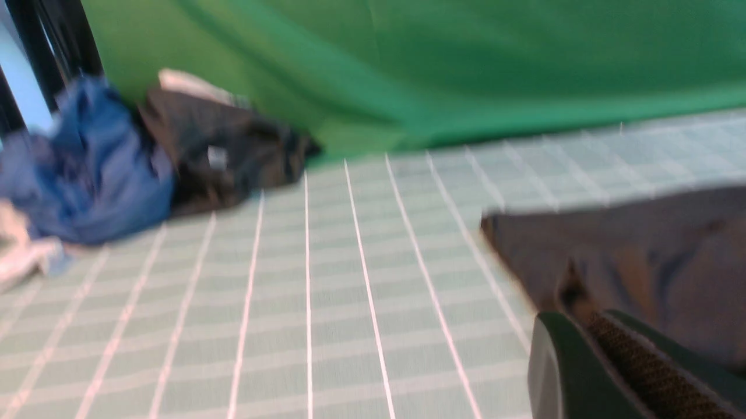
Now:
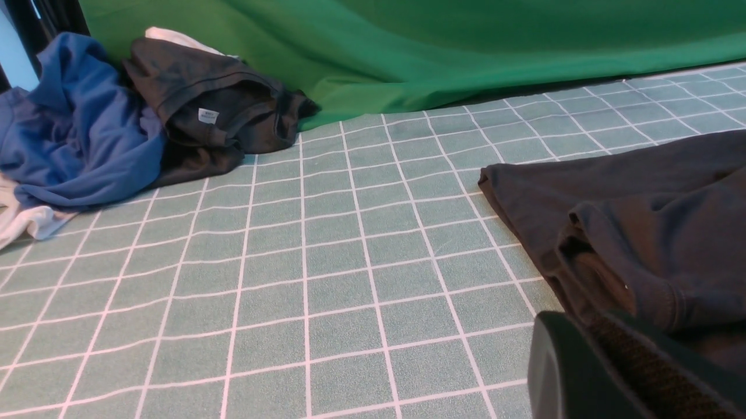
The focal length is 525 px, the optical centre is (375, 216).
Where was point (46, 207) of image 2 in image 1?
[57, 243]
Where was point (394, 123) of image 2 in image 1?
[398, 164]
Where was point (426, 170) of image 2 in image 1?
[428, 211]
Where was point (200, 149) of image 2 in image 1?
[208, 186]
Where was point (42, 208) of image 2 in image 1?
[54, 244]
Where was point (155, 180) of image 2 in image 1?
[164, 215]
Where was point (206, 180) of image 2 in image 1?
[213, 214]
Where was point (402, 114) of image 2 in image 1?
[405, 155]
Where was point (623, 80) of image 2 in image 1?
[621, 124]
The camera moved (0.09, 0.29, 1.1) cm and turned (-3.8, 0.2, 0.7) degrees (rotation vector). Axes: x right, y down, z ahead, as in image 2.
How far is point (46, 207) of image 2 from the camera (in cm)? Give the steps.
In image 1: (57, 243)
Lens distortion: small
Without the rotation = (57, 243) rotated by (3.8, -0.2, -0.7) degrees = (55, 212)
Parallax in x = 55 - 46 = 9 px, too small to triangulate
Estimated depth: about 47.3 cm
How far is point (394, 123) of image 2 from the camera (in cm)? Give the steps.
In image 1: (398, 164)
Lens distortion: small
Without the rotation = (398, 164) rotated by (3.8, -0.2, -0.7) degrees = (396, 128)
Parallax in y = 128 - 123 = 5 px, too small to triangulate
Estimated depth: about 58.5 cm
